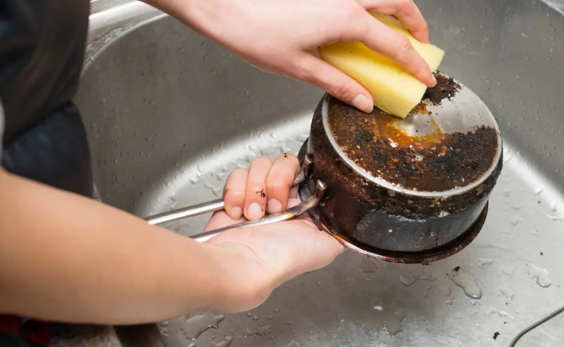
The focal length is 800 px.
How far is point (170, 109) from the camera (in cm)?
80.4
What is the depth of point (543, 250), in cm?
79.4
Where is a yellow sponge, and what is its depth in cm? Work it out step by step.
Position in the image: (383, 70)
Edge pixels: (323, 47), (425, 87)
Size in the image = sqrt((425 - 323)^2 + (87 - 47)^2) = 110 px
Real size ≈ 8.4 cm
Depth = focal length * real size / size in the image = 800 * 8.4 / 110 = 61.1 cm
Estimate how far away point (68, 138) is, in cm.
60.1
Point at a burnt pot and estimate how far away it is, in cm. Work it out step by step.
Position in the image: (387, 201)
Edge pixels: (298, 156), (475, 235)
Size in the image = sqrt((475 - 298)^2 + (235 - 156)^2) = 194 px
Real size ≈ 14.4 cm
Depth = focal length * real size / size in the image = 800 * 14.4 / 194 = 59.4 cm
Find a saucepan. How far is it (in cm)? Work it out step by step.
Position in the image: (393, 176)
Edge pixels: (150, 222), (502, 152)
Size in the image = sqrt((502 - 150)^2 + (222 - 152)^2) = 359 px
Real size ≈ 26.8 cm
Depth = focal length * real size / size in the image = 800 * 26.8 / 359 = 59.7 cm
